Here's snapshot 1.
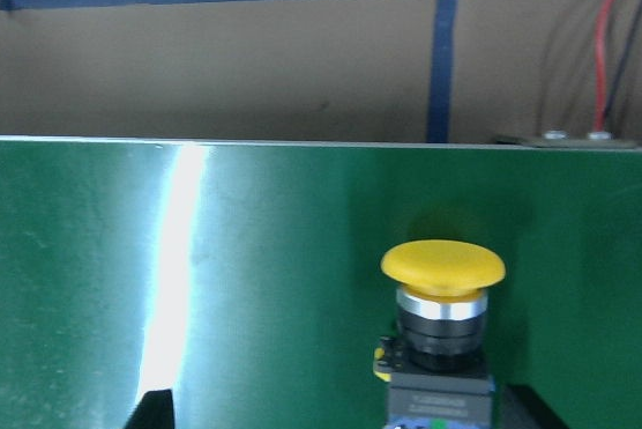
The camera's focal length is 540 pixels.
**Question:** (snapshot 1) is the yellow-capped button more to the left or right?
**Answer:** Right

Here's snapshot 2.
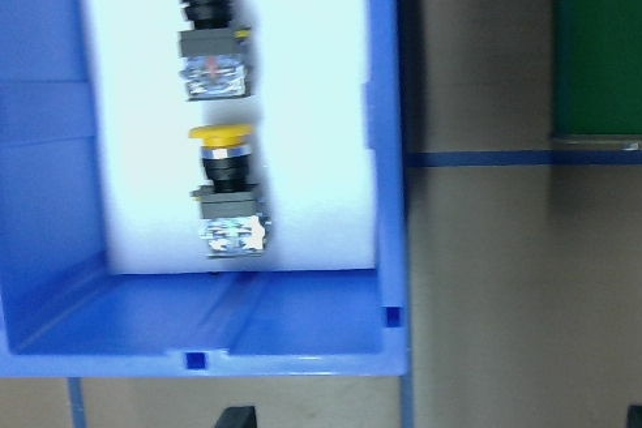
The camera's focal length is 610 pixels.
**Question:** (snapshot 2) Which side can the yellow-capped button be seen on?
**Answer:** Left

